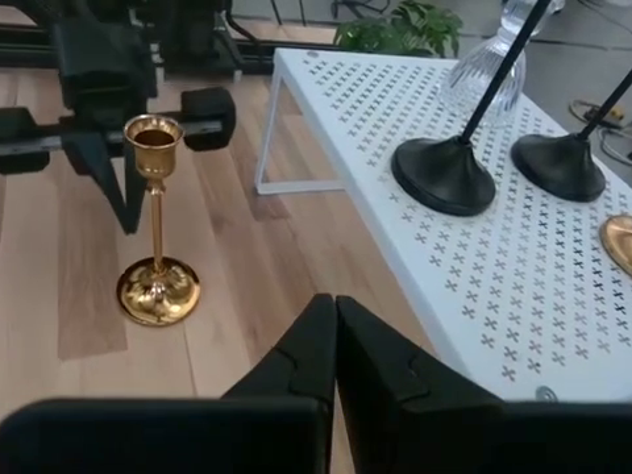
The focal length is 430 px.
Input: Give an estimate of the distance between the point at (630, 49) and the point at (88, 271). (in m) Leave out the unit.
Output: 5.633
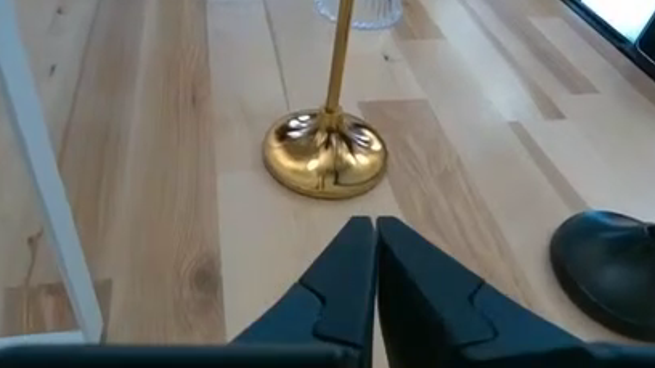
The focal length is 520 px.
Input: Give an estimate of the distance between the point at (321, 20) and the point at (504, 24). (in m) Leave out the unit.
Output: 0.157
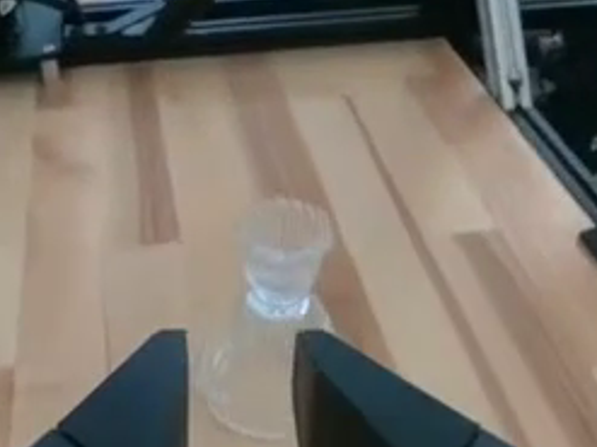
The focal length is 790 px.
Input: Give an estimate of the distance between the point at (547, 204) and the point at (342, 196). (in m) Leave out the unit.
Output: 0.120
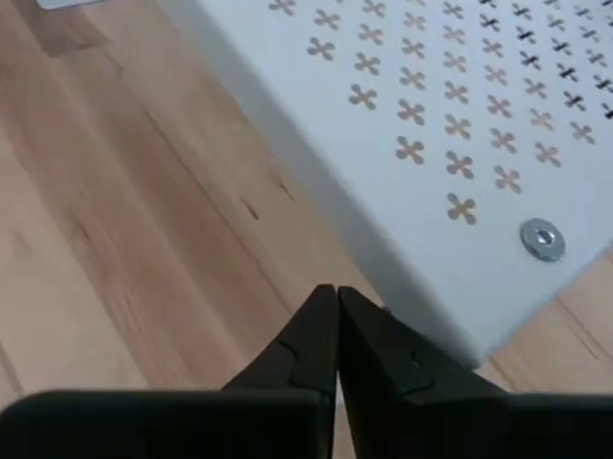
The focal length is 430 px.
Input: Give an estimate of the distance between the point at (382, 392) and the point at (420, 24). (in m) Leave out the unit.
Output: 0.090
